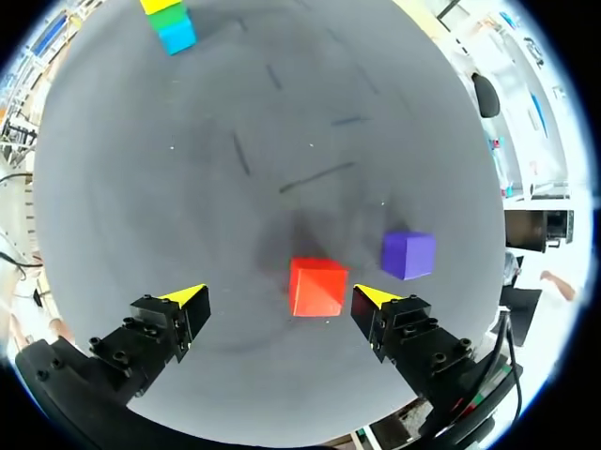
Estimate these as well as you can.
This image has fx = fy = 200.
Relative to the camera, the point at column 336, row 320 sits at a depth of 5.6 inches.
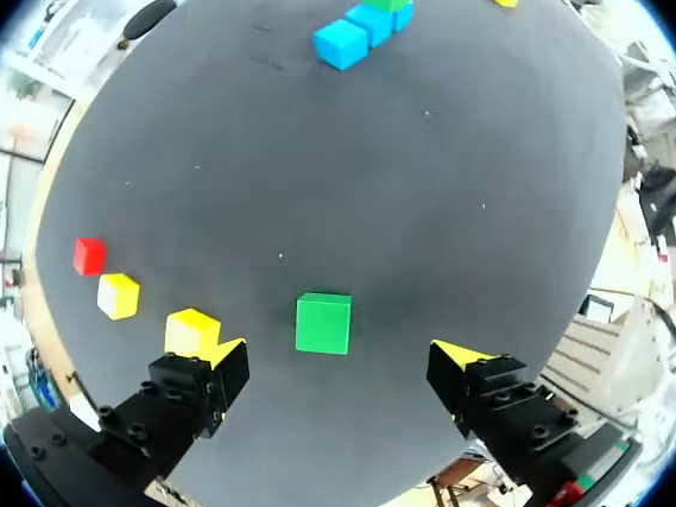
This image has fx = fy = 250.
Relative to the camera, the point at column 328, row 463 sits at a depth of 6.4 inches.
